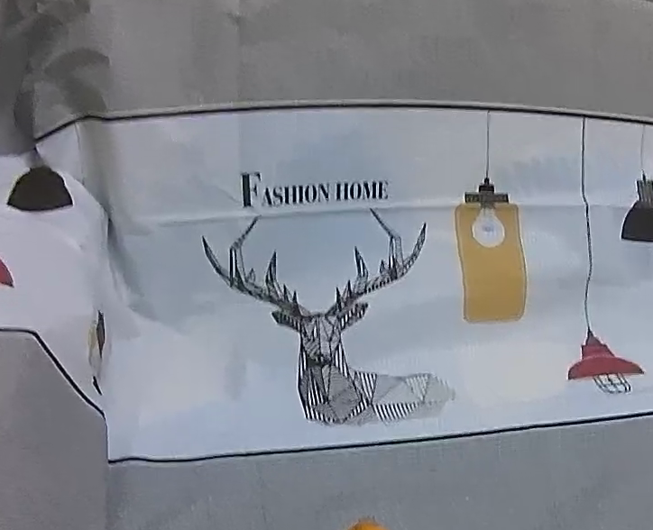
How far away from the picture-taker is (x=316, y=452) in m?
0.480

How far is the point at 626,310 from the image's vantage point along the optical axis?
607 millimetres

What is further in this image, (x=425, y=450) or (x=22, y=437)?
(x=425, y=450)

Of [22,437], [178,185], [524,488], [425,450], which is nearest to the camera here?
[22,437]

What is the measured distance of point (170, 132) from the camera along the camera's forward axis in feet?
1.766

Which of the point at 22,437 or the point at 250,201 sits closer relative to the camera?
the point at 22,437

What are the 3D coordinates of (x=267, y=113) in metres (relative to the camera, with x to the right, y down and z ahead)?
(-0.050, -0.127, 0.549)

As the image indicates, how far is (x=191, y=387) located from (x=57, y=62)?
0.299 m

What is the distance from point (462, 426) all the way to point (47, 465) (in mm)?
314

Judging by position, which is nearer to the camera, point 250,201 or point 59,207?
point 59,207

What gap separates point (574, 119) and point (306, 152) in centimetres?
25.1

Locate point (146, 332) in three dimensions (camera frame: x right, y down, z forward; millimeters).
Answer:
(-154, 54, 562)

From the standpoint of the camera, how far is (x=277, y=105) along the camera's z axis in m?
0.549

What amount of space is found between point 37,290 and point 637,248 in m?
0.530

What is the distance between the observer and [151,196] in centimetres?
54.7

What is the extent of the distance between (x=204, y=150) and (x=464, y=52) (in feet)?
0.776

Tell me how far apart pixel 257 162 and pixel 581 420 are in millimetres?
340

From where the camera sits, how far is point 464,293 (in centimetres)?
58.6

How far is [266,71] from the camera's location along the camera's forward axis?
1.779 feet

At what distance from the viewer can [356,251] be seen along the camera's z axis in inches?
23.12

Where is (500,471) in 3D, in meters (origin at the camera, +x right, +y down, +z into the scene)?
(0.126, 0.148, 0.460)

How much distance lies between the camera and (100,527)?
1.167 feet

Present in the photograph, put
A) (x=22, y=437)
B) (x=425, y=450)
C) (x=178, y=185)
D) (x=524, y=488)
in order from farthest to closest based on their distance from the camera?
(x=178, y=185) > (x=425, y=450) > (x=524, y=488) > (x=22, y=437)
